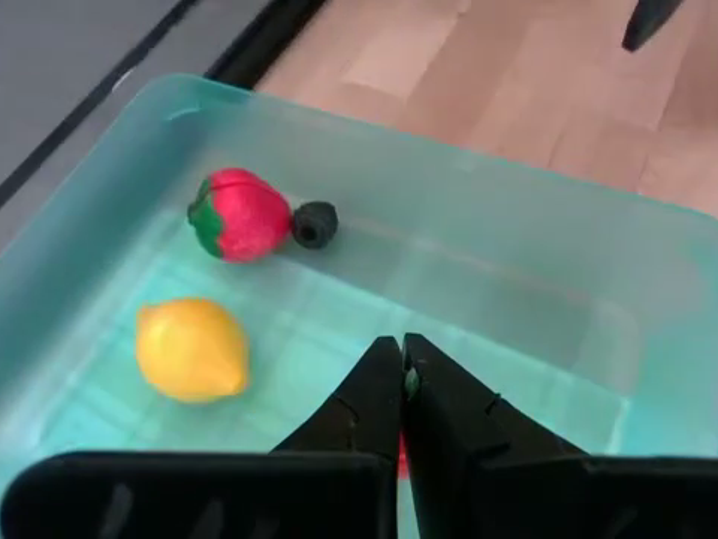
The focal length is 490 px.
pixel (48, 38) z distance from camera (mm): 1859
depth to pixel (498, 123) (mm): 290
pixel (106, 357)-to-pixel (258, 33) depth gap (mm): 90
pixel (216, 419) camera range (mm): 216
